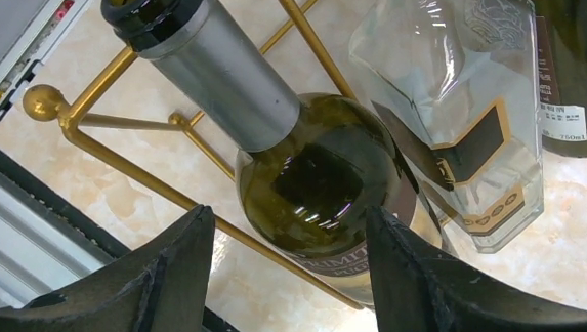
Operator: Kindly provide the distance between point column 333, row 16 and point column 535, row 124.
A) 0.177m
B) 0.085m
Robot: A)
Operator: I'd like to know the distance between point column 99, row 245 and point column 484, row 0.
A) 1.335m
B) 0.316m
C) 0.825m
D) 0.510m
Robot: B)
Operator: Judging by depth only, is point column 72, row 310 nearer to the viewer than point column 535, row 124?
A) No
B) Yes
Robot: B)
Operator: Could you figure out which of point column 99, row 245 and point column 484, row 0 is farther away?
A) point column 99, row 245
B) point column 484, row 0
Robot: A)
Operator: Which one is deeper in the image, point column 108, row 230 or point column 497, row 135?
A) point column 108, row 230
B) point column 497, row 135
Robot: A)
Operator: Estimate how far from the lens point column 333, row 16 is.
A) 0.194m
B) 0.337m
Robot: B)
